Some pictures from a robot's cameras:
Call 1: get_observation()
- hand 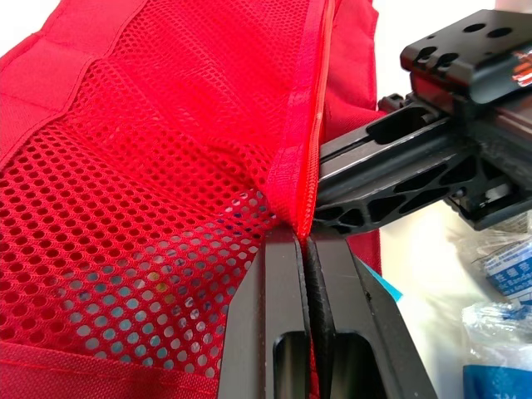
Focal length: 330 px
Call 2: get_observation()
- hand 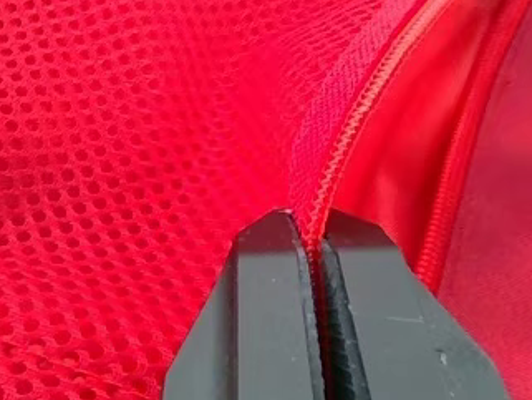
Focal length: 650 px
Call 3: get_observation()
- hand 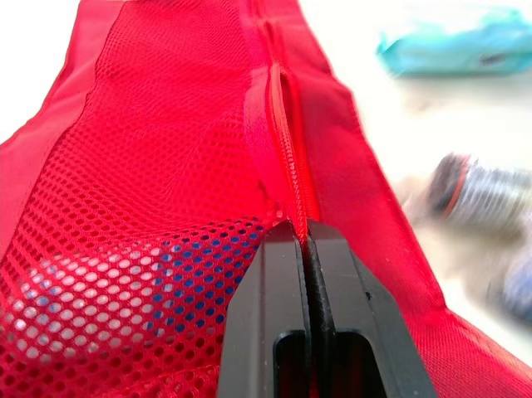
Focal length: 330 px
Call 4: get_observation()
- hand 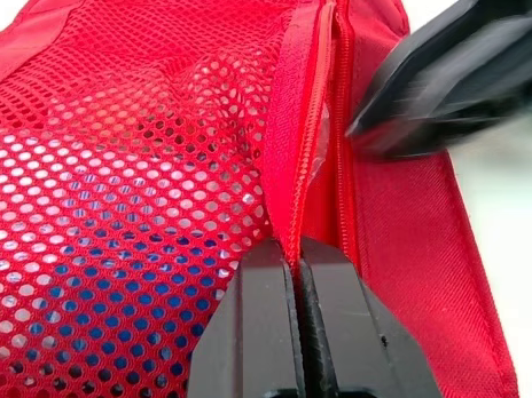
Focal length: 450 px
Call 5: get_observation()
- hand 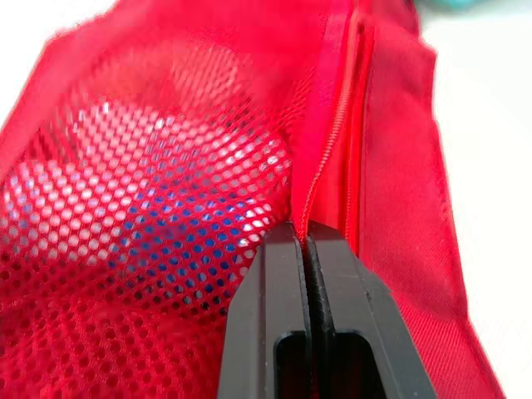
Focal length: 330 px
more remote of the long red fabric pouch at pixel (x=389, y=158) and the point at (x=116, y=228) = long red fabric pouch at pixel (x=389, y=158)
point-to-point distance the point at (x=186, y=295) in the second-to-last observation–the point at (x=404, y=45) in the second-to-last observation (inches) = 3.9
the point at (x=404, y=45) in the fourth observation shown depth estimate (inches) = 5.4
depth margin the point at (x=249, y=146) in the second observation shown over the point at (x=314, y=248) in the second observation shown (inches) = 1.6
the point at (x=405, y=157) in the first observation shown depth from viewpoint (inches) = 4.1
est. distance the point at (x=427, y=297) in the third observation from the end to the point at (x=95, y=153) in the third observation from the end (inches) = 5.4
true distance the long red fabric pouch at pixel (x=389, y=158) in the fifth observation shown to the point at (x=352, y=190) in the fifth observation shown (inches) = 1.0
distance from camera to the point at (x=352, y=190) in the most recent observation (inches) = 4.4
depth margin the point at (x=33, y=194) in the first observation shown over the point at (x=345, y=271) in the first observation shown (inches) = 1.6
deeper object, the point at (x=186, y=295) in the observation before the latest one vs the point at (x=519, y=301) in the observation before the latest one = point at (x=519, y=301) in the observation before the latest one
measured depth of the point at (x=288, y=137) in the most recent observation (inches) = 4.5
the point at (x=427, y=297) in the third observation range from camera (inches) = 4.5
